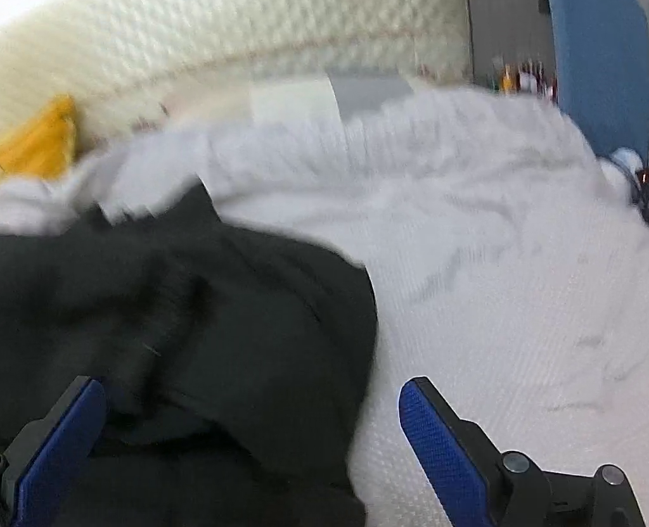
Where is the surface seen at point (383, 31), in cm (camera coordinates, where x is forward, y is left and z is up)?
(92.2, -18.7, 62.1)

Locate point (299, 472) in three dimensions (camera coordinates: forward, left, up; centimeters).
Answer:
(17.8, 0.9, -10.5)

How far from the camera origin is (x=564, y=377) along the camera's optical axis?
0.28m

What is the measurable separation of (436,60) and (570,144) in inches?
20.57

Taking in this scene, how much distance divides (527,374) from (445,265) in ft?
0.49

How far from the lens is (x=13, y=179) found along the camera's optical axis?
1.818 feet

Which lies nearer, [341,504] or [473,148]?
[341,504]

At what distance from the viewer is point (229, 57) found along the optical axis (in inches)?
36.26

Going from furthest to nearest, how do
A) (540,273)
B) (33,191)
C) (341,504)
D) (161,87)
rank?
1. (161,87)
2. (33,191)
3. (540,273)
4. (341,504)

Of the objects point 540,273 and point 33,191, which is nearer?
point 540,273

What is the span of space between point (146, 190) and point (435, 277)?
17.55 inches

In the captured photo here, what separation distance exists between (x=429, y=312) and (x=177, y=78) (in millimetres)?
937

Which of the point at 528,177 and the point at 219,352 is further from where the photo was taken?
the point at 528,177

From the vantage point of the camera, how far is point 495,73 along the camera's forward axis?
1035mm

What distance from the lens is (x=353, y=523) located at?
0.587 feet

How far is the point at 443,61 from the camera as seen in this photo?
98.8cm

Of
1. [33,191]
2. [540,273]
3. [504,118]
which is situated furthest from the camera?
[504,118]

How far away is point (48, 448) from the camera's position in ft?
0.21

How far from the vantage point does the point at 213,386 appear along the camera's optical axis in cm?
18.5

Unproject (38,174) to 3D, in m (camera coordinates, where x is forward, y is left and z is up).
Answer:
(0.781, 0.712, 0.237)

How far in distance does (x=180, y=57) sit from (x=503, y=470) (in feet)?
3.65

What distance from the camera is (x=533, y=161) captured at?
57.0 centimetres

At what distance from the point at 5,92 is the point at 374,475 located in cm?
135.6
